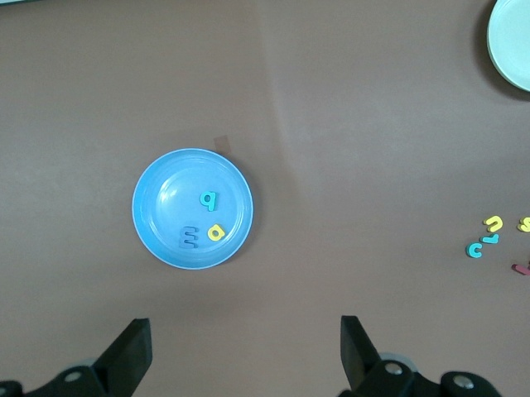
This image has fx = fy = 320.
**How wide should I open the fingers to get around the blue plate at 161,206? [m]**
0.199

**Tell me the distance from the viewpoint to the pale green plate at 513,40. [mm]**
513

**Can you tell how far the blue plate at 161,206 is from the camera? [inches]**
21.3

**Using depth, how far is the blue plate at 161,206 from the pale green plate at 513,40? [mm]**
634

